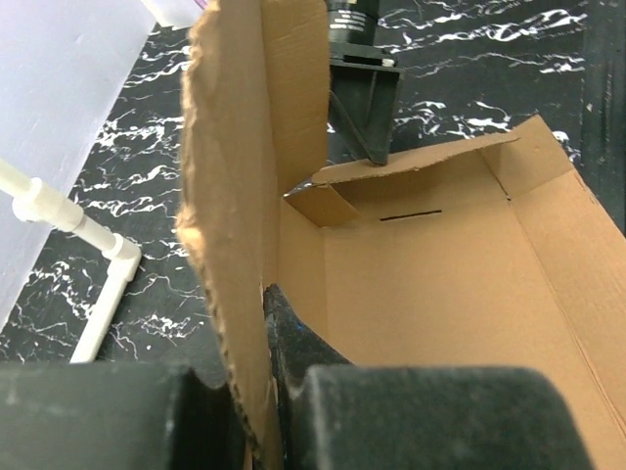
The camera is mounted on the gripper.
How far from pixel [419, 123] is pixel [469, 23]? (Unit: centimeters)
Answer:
15.4 cm.
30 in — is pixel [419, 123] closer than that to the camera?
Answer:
Yes.
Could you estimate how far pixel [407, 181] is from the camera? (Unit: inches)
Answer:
17.6 in.
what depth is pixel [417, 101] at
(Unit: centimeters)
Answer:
51.3 cm.
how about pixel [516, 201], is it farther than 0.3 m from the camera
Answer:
Yes.
